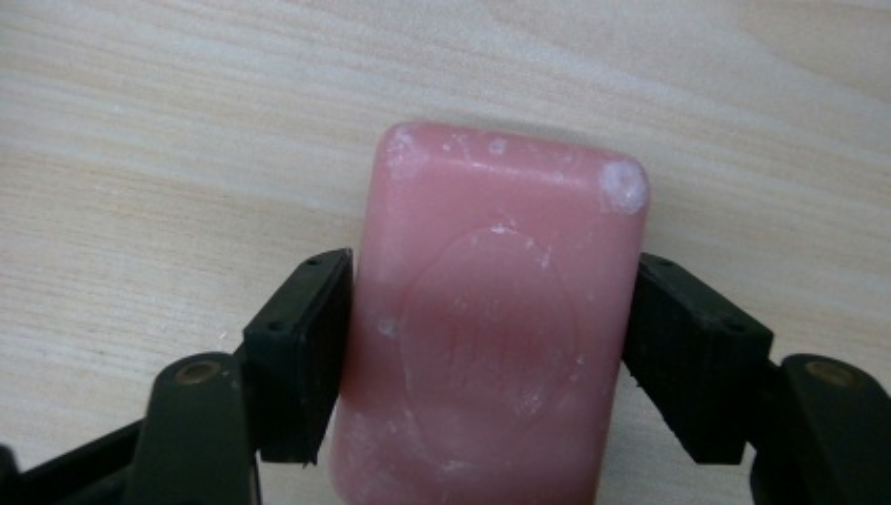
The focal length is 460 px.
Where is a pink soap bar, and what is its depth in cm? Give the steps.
Position in the image: (499, 253)
Opposite edges: (353, 306), (620, 350)
Apparent span = √((620 − 353)² + (350 − 306)²) = 271 px
Actual span ≈ 4.8 cm
Depth = focal length × actual span ÷ apparent span = 460 × 4.8 ÷ 271 = 8.1 cm
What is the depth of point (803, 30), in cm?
10.8
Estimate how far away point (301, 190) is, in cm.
11.5
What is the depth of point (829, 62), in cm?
10.8
